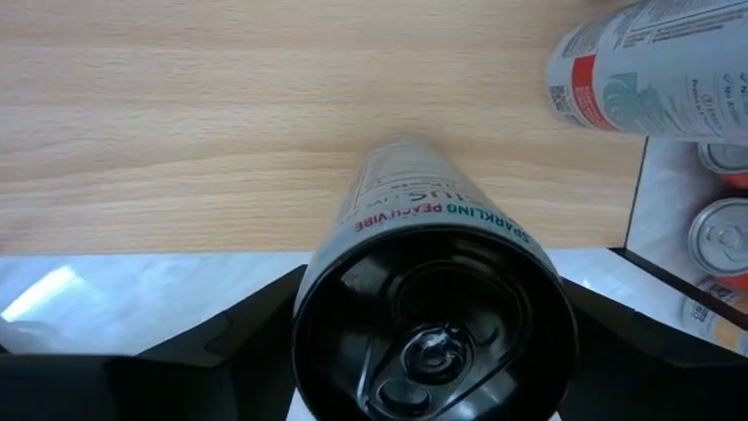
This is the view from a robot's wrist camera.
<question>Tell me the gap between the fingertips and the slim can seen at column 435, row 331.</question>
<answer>~38 mm.</answer>
